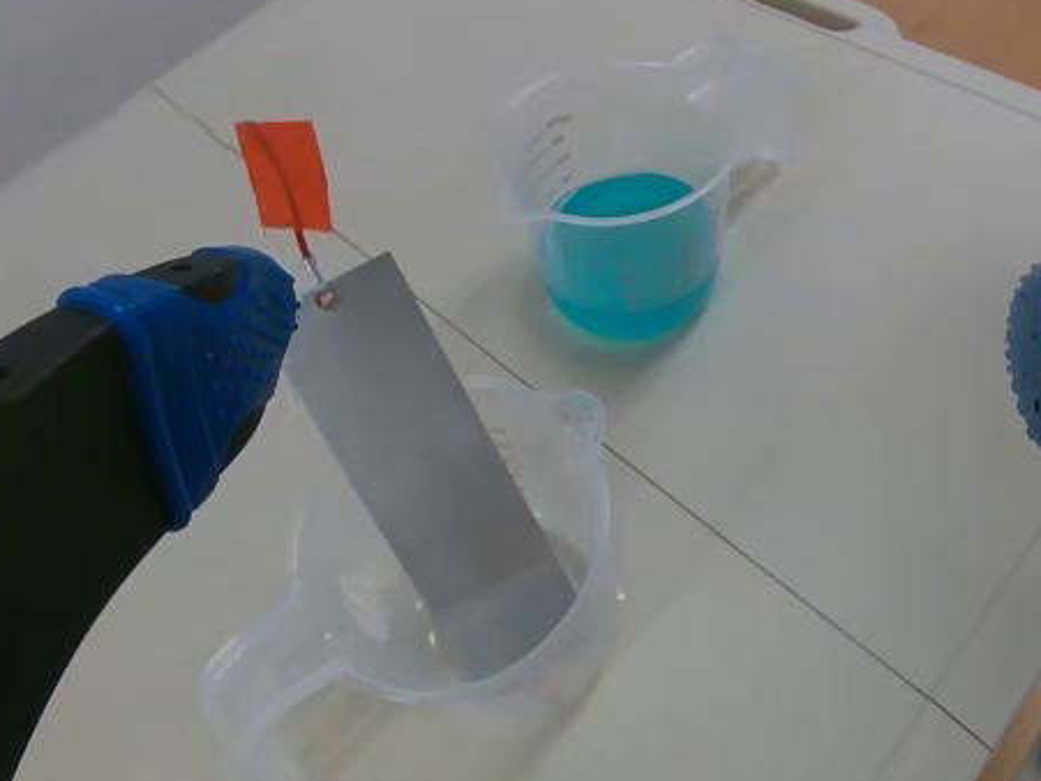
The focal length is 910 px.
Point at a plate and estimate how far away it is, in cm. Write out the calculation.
Location: (425, 477)
Edge pixels: (364, 503), (489, 433)
Span in the image = sqrt((489 - 364)^2 + (503 - 433)^2) = 143 px
Physical span: about 4.4 cm
Distance from the camera = focal length * physical span / span in the image = 910 * 4.4 / 143 = 28.0 cm
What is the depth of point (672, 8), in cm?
52.4
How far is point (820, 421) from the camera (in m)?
0.35
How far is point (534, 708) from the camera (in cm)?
30.3
